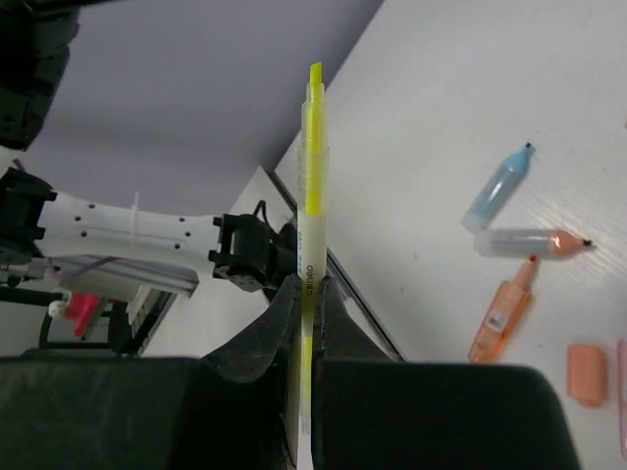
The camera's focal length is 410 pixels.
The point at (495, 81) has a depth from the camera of 18.0 inches.
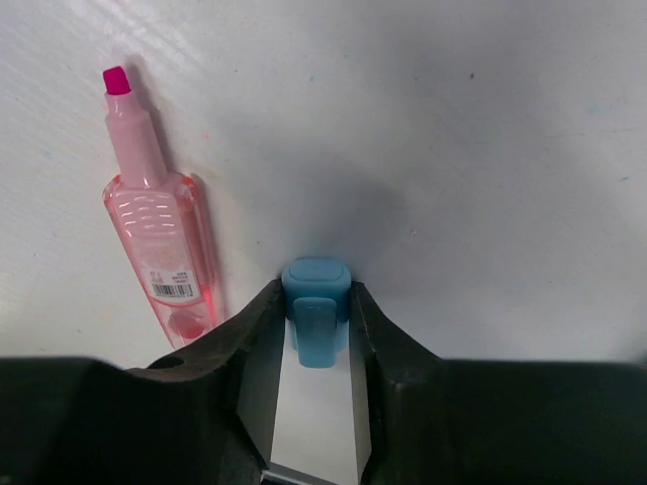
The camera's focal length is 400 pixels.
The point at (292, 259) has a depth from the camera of 5.5 inches.
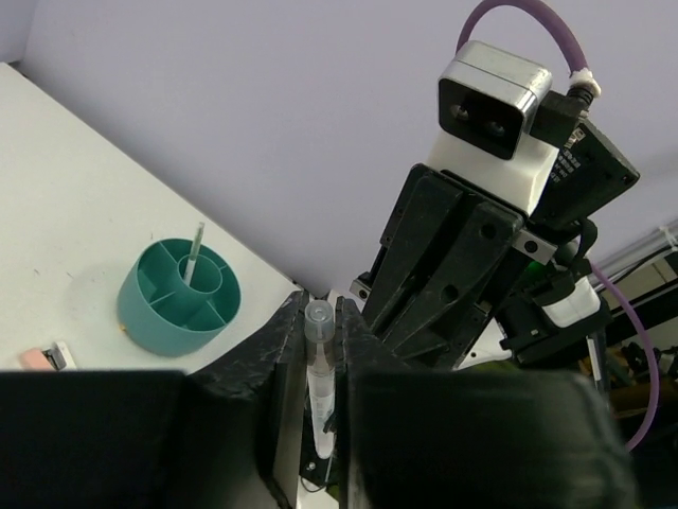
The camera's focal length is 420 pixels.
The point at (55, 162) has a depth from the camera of 25.1 inches.
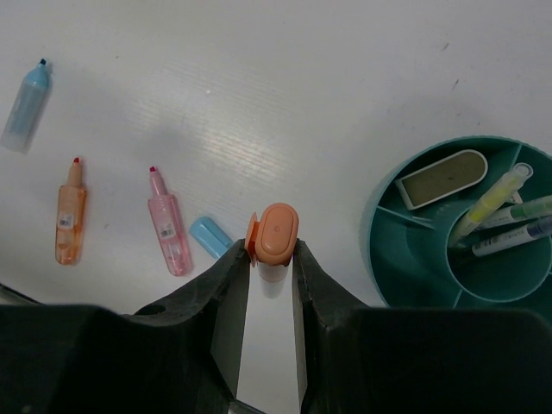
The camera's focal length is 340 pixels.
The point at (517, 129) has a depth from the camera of 12.2 inches.
